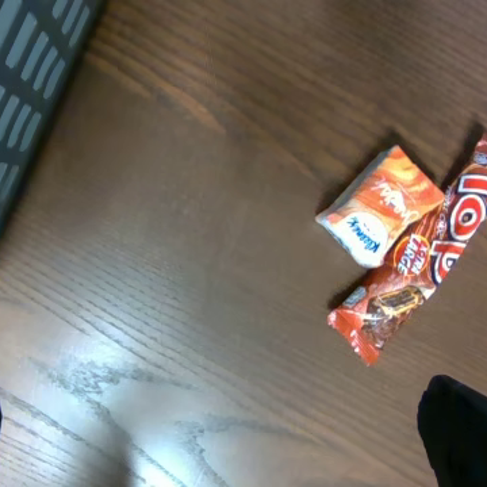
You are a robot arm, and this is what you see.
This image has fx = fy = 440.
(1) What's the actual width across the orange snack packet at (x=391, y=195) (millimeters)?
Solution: 48 mm
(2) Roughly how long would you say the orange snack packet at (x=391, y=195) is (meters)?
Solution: 0.072 m
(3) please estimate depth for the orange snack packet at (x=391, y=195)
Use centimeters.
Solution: 29.8 cm
